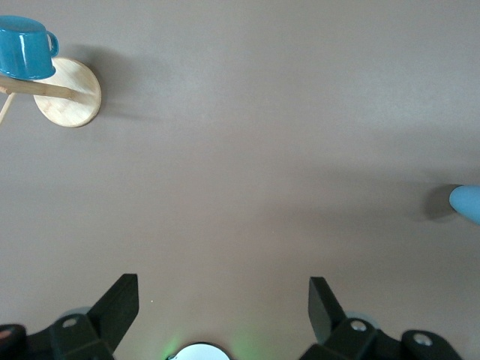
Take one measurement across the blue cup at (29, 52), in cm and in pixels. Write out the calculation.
True size: about 8.7 cm
Opposite edges: (29, 19), (29, 79)
Size in pixels = 79 - 19 = 60 px
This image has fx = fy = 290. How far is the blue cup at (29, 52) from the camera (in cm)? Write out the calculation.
Depth = focal length * true size / size in pixels = 290 * 8.7 / 60 = 42.0 cm
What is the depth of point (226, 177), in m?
0.602
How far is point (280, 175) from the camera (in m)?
0.599
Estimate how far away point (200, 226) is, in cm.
62.6
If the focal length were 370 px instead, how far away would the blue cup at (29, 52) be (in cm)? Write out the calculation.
Depth = focal length * true size / size in pixels = 370 * 8.7 / 60 = 53.6 cm
